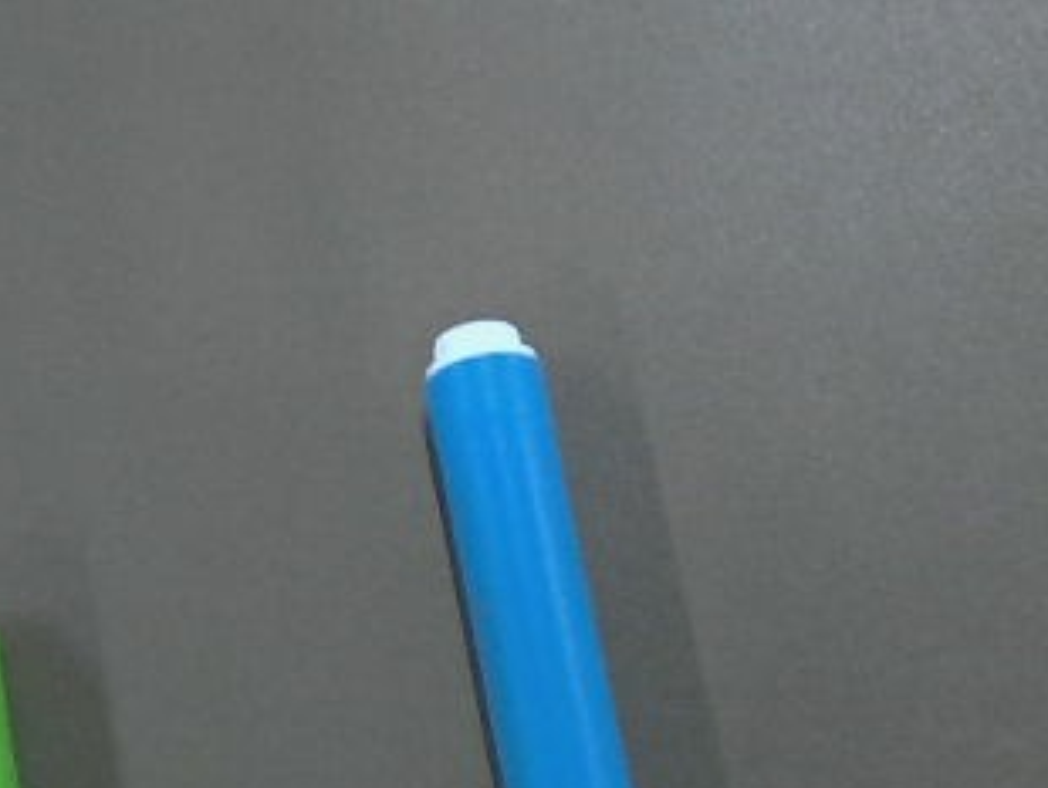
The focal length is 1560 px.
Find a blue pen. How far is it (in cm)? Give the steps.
Pixel: (556, 711)
Opposite edges: (496, 773), (622, 747)
Size in the image = √((622 - 496)² + (773 - 747)²) = 129 px
True size ≈ 1.6 cm
Depth = focal length × true size / size in the image = 1560 × 1.6 / 129 = 19.3 cm
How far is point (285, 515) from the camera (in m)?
0.219
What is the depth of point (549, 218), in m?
0.225
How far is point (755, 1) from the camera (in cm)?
22.9
